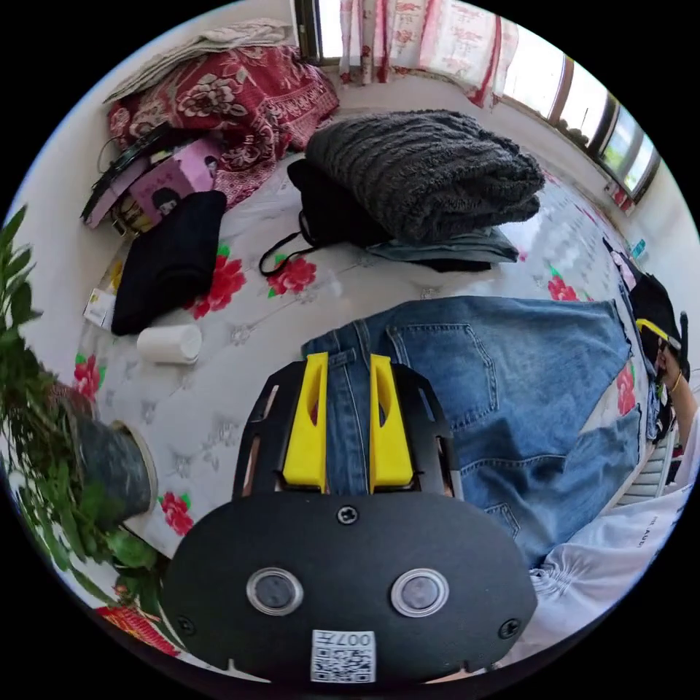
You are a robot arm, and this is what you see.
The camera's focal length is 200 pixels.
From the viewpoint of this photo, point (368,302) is 30.1 cm away.
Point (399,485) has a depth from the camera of 6.1 cm.
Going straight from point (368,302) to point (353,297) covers 2.5 cm.
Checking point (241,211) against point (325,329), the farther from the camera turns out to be point (241,211).
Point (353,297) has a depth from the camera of 30.3 cm.
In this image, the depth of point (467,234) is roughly 30.2 cm.
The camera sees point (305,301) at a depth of 30.2 cm.
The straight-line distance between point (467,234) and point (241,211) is 50.3 cm.
